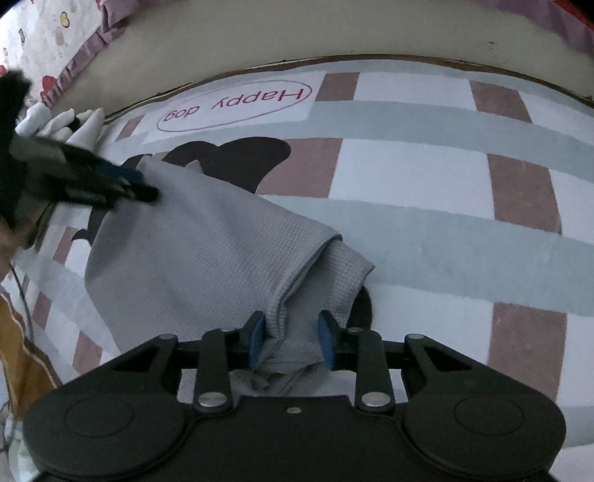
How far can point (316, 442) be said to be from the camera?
45mm

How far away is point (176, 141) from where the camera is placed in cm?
32.4

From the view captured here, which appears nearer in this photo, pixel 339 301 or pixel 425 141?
pixel 339 301

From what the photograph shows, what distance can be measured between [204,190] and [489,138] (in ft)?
0.803

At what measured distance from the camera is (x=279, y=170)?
0.237m

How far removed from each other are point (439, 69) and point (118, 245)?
38.9cm

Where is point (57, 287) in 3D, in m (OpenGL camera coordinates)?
(-0.371, -0.044, -0.317)

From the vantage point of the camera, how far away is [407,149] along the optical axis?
0.202 metres

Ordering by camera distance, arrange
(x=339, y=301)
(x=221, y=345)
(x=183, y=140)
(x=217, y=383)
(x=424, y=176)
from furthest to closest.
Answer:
(x=183, y=140), (x=424, y=176), (x=339, y=301), (x=221, y=345), (x=217, y=383)

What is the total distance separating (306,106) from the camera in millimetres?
261

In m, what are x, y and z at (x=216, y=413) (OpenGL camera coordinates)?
(-0.017, -0.033, -0.052)

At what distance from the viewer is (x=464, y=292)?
5.93 inches

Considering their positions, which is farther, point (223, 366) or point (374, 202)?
point (374, 202)

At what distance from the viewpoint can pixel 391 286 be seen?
169 millimetres

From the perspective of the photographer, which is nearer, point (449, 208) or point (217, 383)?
point (217, 383)

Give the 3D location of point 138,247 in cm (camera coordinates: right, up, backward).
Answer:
(-13.7, 1.1, -21.9)

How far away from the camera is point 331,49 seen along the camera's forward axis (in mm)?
288

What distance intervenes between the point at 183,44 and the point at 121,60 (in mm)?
174

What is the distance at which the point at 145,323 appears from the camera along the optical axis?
0.594 feet

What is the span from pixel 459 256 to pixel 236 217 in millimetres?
147

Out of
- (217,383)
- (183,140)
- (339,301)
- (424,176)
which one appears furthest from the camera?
(183,140)

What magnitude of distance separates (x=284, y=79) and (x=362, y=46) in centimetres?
11.3

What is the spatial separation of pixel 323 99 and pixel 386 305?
220 mm
